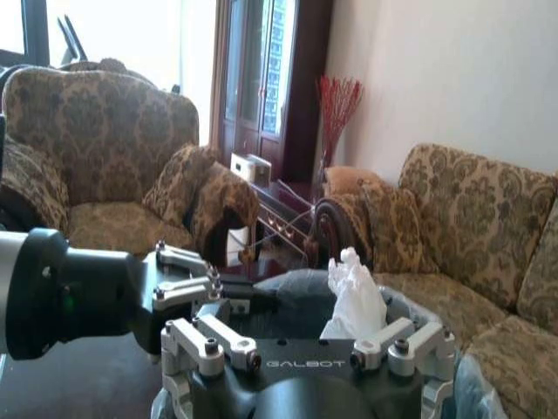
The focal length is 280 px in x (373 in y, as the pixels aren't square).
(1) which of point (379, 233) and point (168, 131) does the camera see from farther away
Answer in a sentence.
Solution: The farther one is point (168, 131).
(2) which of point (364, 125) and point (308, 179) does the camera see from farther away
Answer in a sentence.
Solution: The farther one is point (308, 179).
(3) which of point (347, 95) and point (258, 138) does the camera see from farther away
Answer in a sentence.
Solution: The farther one is point (258, 138).
